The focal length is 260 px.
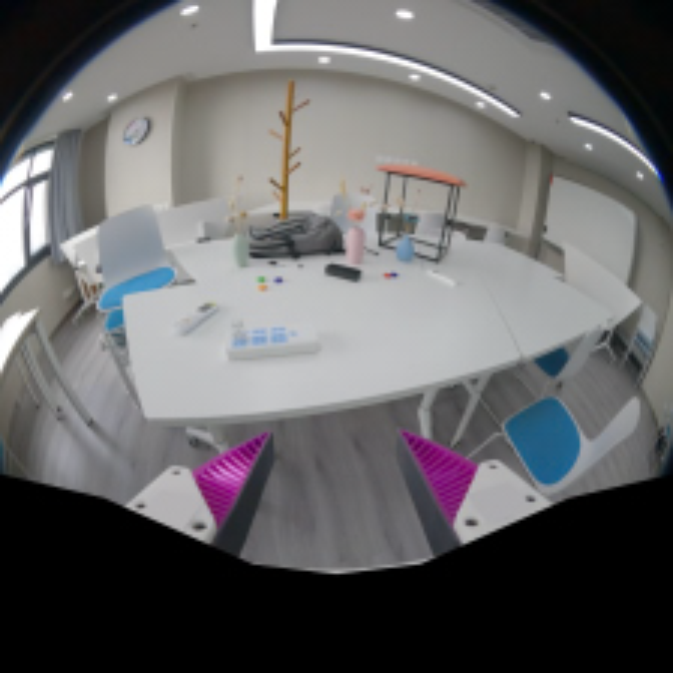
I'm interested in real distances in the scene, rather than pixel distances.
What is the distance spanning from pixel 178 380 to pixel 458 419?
1.54 metres

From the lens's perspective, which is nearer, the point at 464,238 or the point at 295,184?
the point at 464,238

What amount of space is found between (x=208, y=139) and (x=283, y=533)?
3547 millimetres

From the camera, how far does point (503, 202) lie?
3353mm

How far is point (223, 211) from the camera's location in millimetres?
1694

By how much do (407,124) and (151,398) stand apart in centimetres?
370.7

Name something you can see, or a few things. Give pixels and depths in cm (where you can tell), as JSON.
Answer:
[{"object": "coat stand", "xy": [286, 148], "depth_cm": 131.4}, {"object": "long table", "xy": [392, 356], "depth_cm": 61.2}, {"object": "shelf rack", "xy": [425, 202]}]

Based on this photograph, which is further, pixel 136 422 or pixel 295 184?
pixel 295 184

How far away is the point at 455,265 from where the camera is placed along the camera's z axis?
1.24m

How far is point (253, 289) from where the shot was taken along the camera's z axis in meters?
0.86

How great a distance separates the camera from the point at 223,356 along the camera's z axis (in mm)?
569

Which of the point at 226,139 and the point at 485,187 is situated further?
the point at 485,187

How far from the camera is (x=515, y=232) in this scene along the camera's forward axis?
3190mm

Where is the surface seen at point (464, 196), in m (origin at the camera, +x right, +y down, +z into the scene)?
(1.909, -2.080, 3.199)

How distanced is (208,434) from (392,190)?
3.29 metres

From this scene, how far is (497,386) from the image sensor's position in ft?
5.71

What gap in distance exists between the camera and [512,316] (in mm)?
831

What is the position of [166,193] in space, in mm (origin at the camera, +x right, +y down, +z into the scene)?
(-1807, -1504, 2026)
